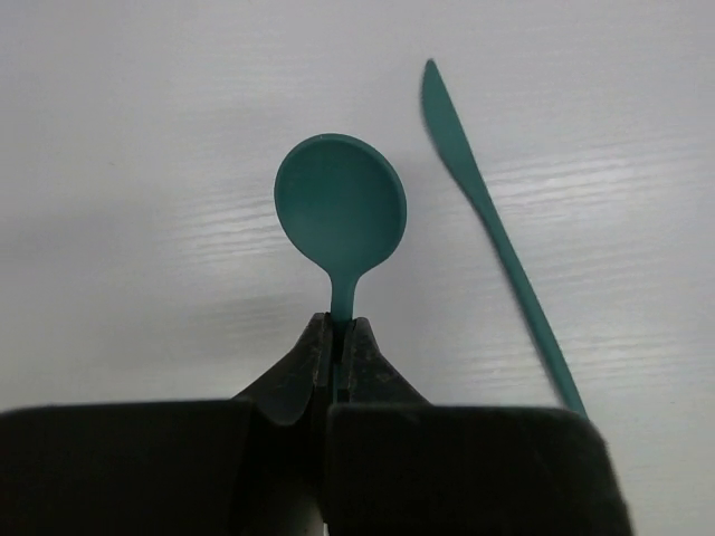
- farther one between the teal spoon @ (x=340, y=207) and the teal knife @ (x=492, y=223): teal knife
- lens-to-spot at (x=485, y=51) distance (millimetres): 179
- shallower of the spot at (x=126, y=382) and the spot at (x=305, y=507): spot at (x=305, y=507)
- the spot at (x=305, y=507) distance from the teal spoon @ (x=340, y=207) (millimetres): 85
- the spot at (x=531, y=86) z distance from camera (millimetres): 181
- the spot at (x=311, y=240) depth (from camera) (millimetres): 136
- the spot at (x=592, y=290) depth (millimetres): 195
